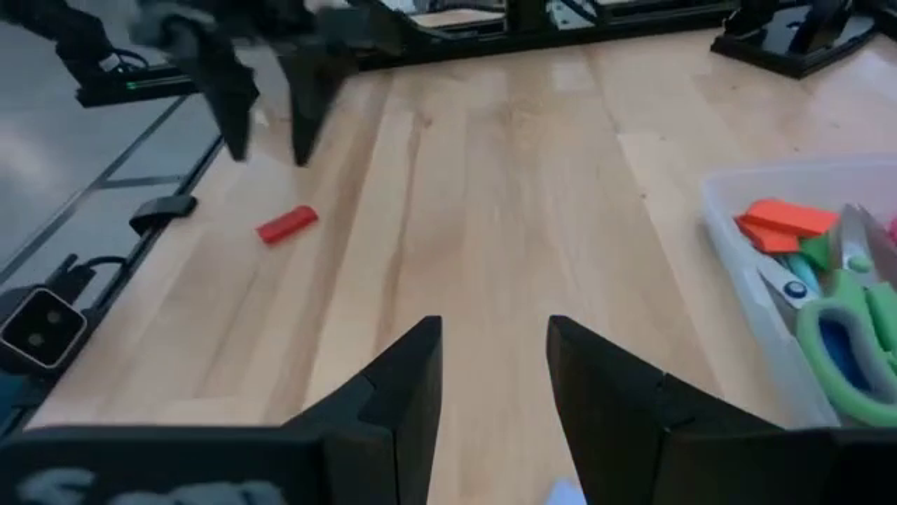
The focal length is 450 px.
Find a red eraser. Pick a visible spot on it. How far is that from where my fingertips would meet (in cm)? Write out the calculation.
Where the fingertips would meet: pixel (494, 332), depth: about 10.9 cm
Red eraser: pixel (275, 230), depth: about 37.9 cm
Forward = object depth - fingertip depth = 37.9 - 10.9 = 27.0 cm
Right of the fingertips: about -15.7 cm
Down from the fingertips: about -3.9 cm
Distance = sqrt(forward^2 + right^2 + down^2) = sqrt(27.0^2 + (-15.7)^2 + (-3.9)^2) = 31.5 cm
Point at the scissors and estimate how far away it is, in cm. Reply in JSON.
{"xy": [830, 321], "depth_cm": 22.5}
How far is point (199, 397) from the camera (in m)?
0.28
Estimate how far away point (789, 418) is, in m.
0.22
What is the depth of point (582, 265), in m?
0.31
